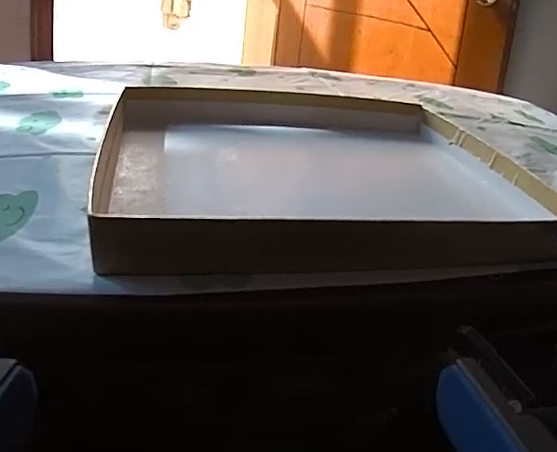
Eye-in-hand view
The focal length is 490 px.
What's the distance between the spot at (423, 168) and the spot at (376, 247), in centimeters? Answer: Looks like 18.4 centimeters.
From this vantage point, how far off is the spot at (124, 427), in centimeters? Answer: Looks like 21.2 centimeters.
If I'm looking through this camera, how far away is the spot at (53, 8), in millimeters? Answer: Estimated at 1068 millimeters.
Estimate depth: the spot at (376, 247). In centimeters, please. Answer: I'd estimate 23.3 centimeters.
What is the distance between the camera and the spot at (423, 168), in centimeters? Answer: 39.1 centimeters or so.
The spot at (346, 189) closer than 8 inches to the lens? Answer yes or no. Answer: no
